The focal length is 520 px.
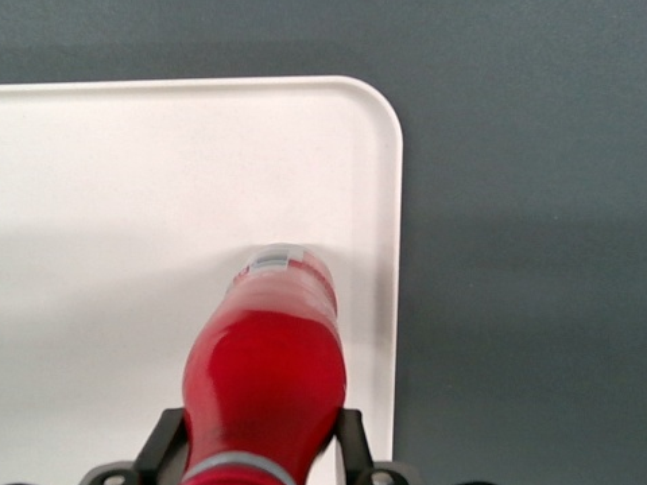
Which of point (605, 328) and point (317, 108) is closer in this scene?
point (317, 108)

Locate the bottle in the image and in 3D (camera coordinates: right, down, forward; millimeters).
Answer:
(262, 379), at (-16, 36, 136)

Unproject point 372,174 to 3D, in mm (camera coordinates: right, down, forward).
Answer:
(26, -37, 284)

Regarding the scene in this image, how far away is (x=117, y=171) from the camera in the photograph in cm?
27.5

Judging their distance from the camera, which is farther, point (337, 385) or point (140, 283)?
point (140, 283)

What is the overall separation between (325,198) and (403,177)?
4.4 cm

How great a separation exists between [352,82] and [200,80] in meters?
0.078

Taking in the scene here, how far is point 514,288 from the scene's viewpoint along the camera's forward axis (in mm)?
307

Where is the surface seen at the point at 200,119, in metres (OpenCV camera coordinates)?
(-0.065, -0.065, 0.271)

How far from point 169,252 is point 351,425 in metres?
0.183

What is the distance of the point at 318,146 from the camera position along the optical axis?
0.915 feet

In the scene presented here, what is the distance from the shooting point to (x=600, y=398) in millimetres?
327

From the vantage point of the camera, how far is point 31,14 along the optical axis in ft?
0.842

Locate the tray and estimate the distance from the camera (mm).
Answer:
(53,204), 276 mm

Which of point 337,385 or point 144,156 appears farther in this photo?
point 144,156

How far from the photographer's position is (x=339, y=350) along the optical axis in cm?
16.7

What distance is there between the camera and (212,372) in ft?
0.467

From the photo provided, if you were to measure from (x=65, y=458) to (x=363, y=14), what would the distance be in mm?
315

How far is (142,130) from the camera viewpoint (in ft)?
0.888
